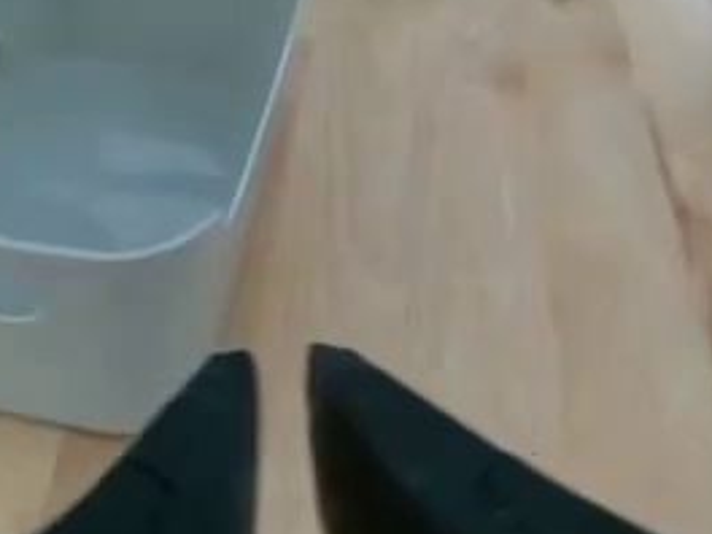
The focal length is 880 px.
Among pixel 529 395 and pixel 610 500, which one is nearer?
pixel 610 500

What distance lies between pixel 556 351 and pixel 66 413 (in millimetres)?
151

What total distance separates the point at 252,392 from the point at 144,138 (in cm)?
26.0

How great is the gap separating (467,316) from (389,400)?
0.206 metres

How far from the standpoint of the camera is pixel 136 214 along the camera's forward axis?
0.306m

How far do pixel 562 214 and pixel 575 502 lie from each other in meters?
0.272

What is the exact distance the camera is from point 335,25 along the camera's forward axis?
1.353 ft

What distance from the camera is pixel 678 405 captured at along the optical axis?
10.96 inches

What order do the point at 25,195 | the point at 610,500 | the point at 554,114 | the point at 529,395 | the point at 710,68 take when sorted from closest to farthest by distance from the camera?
the point at 610,500, the point at 529,395, the point at 25,195, the point at 554,114, the point at 710,68

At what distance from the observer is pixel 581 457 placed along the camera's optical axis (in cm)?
26.2

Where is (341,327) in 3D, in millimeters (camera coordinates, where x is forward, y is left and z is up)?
(284, 6, -19)

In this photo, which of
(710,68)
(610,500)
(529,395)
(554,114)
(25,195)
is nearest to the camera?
(610,500)

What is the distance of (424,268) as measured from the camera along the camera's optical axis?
0.307 m

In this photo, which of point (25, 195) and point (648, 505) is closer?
point (648, 505)

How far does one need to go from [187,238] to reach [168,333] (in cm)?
3.2

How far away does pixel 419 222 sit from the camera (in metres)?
0.322

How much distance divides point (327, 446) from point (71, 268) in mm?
103

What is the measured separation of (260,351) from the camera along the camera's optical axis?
0.895ft

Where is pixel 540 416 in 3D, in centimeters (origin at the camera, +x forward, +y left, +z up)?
(26.9, -5.2, -4.3)

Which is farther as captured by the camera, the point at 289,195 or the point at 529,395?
the point at 289,195

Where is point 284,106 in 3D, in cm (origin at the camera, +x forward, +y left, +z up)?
(36.4, 3.1, 6.7)

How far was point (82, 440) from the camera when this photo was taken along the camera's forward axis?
0.242 meters

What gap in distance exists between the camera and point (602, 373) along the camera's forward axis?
28.4 centimetres
